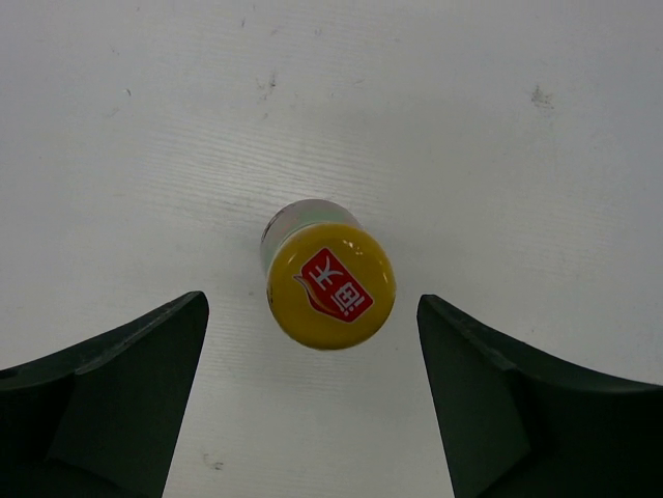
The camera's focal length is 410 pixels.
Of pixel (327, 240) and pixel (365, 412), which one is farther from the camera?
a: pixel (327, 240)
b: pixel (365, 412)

b: pixel (365, 412)

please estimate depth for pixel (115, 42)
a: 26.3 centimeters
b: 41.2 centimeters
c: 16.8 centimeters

a: 26.3 centimeters

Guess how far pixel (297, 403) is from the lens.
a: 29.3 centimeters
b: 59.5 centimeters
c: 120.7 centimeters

a: 29.3 centimeters

